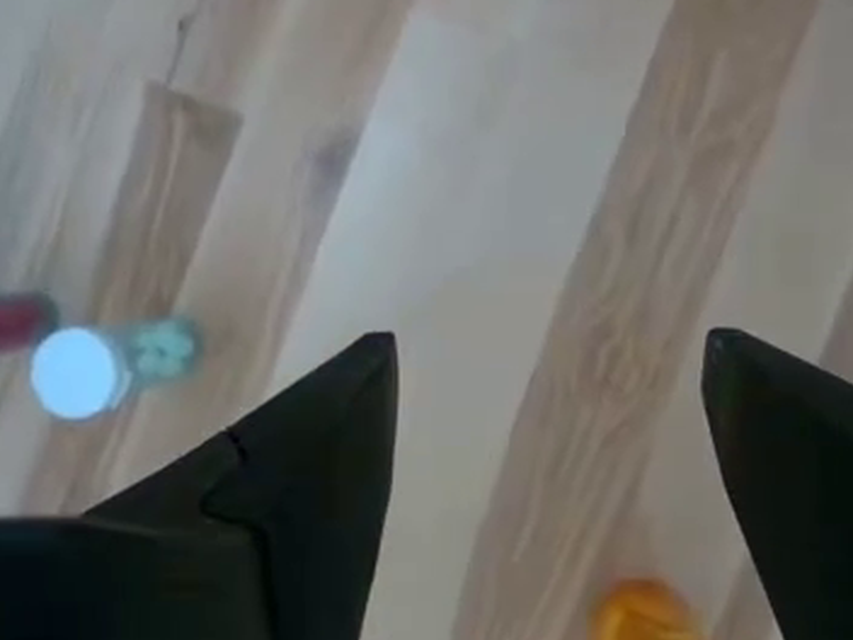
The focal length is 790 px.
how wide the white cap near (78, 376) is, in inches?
Somewhere near 1.1 inches.

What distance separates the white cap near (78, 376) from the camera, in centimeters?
Somewhere near 22.6 centimeters.

